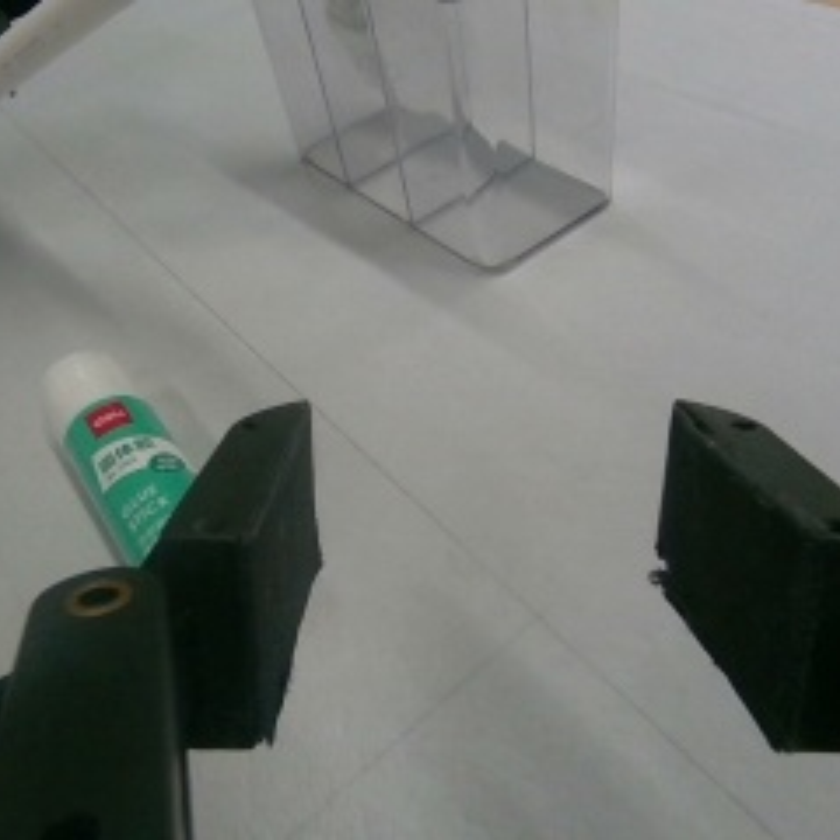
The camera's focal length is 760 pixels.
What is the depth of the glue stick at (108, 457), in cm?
17.8
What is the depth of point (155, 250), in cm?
29.2
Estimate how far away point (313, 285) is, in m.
0.26
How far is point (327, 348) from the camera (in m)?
0.24
